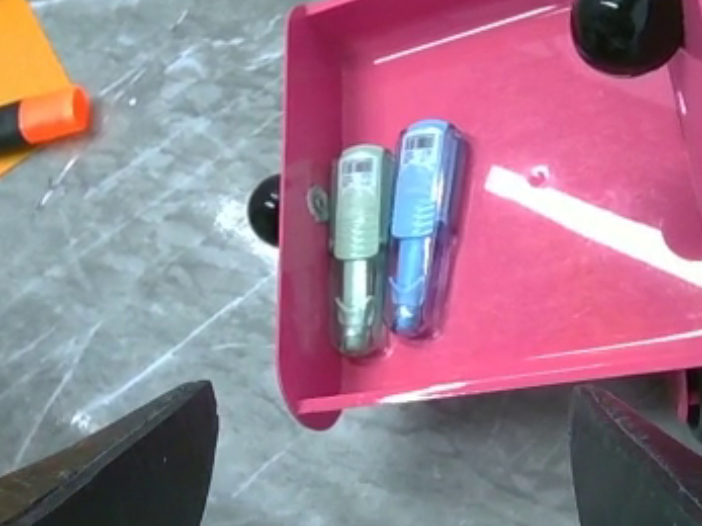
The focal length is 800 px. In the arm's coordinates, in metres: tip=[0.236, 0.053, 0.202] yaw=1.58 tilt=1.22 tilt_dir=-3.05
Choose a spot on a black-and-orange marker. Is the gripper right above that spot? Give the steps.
Black-and-orange marker: pixel (29, 122)
Spot straight below the gripper: (509, 504)
Gap right in the picture ≈ -0.248 m
Gap up in the picture ≈ 0.200 m
Picture right, in the arm's axes = (cos(yaw), sin(yaw)) = (cos(1.58), sin(1.58)) = (-0.009, 1.000)
Picture up, in the arm's axes = (-sin(yaw), cos(yaw)) = (-1.000, -0.009)
Move = gap right × picture right + gap up × picture up = -0.248 × (-0.009, 1.000) + 0.200 × (-1.000, -0.009) = (-0.198, -0.250) m
Goal = tip + move = (0.236, 0.053) + (-0.198, -0.250) = (0.038, -0.197) m
Distance to move = √((-0.198)² + (-0.250)²) = 0.319 m
Lined up (within 0.02 m)? 0.319 ≥ 0.02, so no
